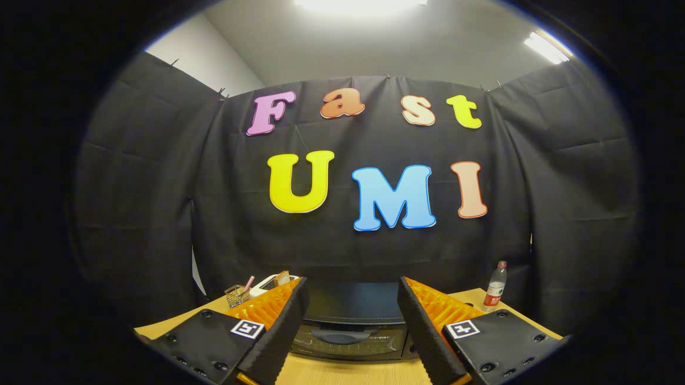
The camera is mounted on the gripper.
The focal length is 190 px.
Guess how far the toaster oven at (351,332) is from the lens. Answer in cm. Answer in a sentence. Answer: Relative to the camera, the toaster oven at (351,332) sits at a depth of 25.6 cm.
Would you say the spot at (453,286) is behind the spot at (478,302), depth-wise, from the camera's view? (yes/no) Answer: yes
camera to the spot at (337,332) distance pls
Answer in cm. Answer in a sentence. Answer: From where the picture was taken, the spot at (337,332) is about 26.0 cm away.
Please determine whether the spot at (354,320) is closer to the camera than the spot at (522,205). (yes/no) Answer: yes
